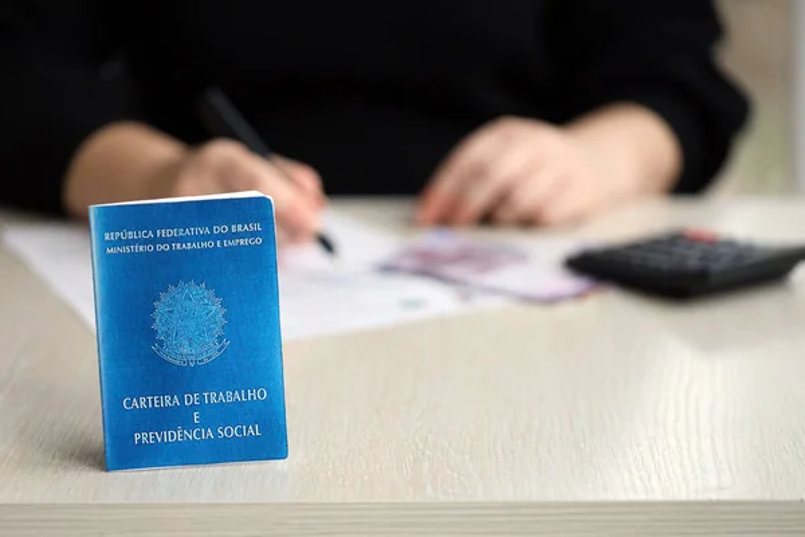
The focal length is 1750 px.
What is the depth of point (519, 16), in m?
1.529
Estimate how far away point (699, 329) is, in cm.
100.3
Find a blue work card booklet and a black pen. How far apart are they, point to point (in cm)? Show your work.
Blue work card booklet: pixel (189, 332), depth ≈ 80.7 cm
Black pen: pixel (238, 130), depth ≈ 122.0 cm
Gap across the image ≈ 12.6 cm
Depth gap = 122.0 − 80.7 = 41.3 cm
Straight-line distance = √(gap across the image² + depth gap²) = √(12.6² + 41.3²) = 43.2 cm
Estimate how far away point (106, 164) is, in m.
1.307
